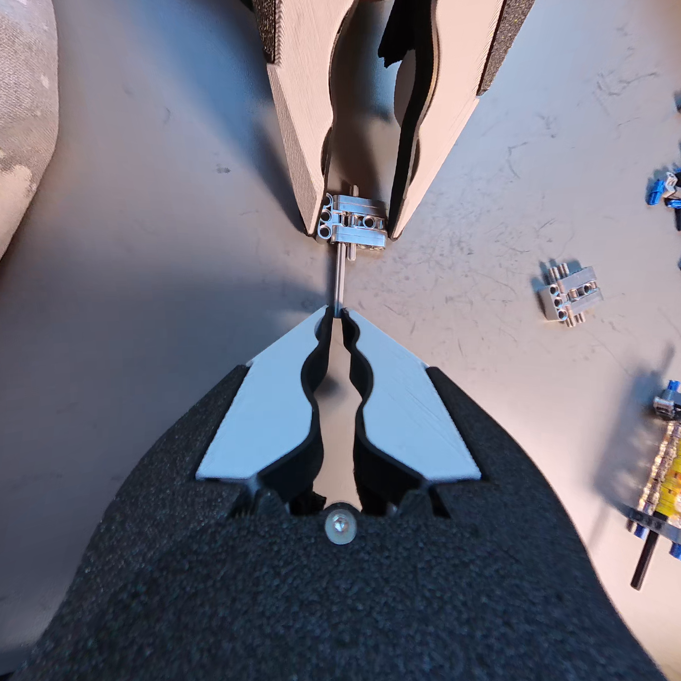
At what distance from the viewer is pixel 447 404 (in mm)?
82

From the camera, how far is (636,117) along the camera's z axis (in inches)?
7.83

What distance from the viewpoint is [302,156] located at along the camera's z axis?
11.8 cm

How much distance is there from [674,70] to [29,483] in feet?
1.51

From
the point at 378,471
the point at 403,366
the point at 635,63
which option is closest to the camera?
the point at 378,471

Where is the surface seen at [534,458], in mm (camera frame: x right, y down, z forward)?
(122, 75, 180)

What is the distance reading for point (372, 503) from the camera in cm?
15.8

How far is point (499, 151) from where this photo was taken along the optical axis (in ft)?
0.58

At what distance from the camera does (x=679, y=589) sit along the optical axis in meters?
0.20

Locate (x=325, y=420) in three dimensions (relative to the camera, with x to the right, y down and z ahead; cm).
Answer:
(-0.8, 4.3, 15.4)

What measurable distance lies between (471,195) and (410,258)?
2.19 inches

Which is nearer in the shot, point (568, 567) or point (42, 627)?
point (568, 567)

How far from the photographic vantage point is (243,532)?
51 mm

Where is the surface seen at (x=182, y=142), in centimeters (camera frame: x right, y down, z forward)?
(-7.6, -9.6, 14.1)

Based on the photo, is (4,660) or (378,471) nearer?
(378,471)

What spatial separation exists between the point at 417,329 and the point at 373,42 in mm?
162

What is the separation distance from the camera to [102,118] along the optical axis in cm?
13.3

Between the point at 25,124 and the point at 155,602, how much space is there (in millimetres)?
167

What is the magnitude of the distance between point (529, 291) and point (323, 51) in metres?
0.16

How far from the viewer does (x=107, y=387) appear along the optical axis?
13.3 centimetres

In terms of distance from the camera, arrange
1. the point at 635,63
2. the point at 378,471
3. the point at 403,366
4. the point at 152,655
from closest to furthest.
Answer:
the point at 152,655, the point at 378,471, the point at 403,366, the point at 635,63
